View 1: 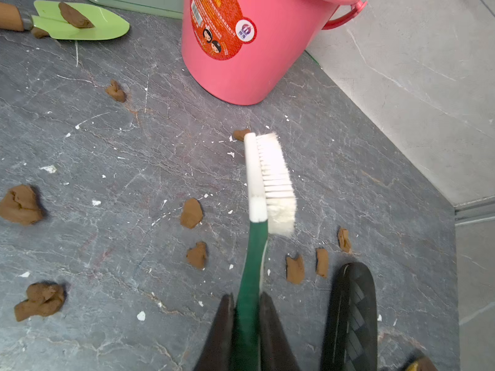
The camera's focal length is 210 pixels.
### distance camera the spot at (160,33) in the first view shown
About 12.7 inches.

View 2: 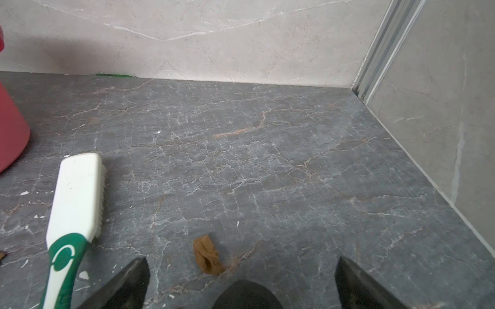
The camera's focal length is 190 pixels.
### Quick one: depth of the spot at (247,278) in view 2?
It's about 6.6 inches away.

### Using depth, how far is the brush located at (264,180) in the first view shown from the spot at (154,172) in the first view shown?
Best guess: 6.5 inches.

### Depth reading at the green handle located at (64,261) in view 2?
Close to 5.6 inches.

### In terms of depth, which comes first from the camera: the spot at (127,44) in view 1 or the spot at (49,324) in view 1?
The spot at (49,324) in view 1 is nearer the lens.

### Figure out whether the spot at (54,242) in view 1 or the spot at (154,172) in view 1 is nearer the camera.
The spot at (54,242) in view 1 sits closer.

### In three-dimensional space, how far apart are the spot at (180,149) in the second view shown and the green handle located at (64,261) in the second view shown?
Just about 6.2 inches.

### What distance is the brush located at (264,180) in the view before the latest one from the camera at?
The brush located at (264,180) in the view before the latest one sits about 5.1 inches away.

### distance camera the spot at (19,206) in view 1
About 7.0 inches.

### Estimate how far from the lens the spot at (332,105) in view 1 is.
I'd say 18.1 inches.

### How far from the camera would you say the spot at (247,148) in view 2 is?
Looks like 11.0 inches.

